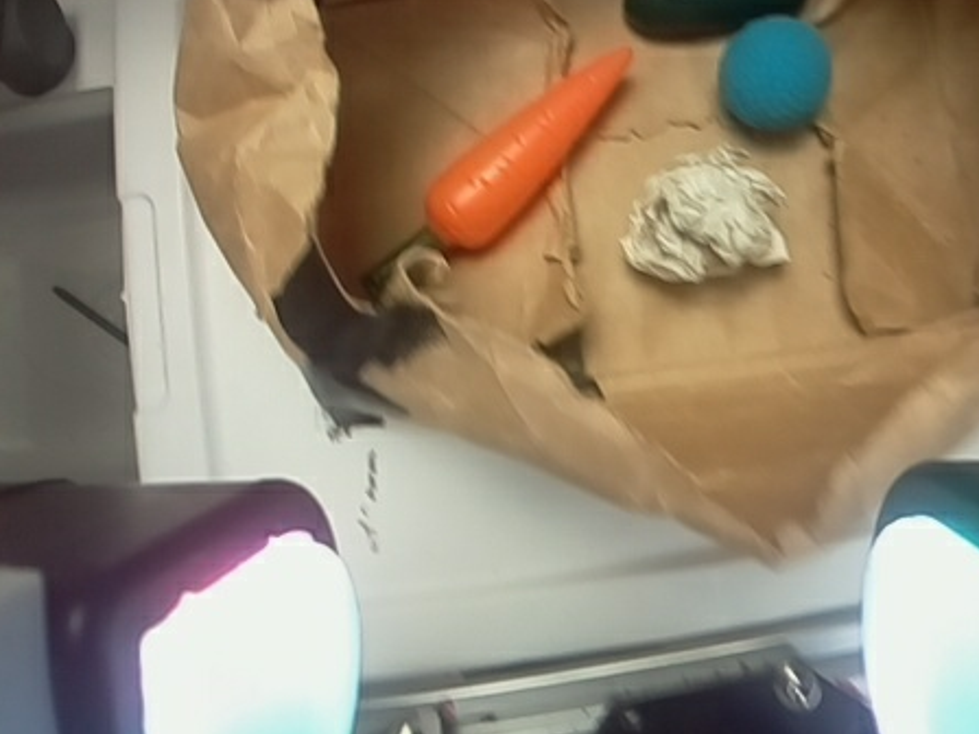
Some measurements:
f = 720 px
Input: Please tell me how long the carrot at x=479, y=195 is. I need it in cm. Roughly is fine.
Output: 9 centimeters end to end.
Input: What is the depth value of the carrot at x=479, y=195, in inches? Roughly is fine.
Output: 10 inches from the camera.
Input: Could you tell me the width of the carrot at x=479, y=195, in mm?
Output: I'd say 24 millimeters.
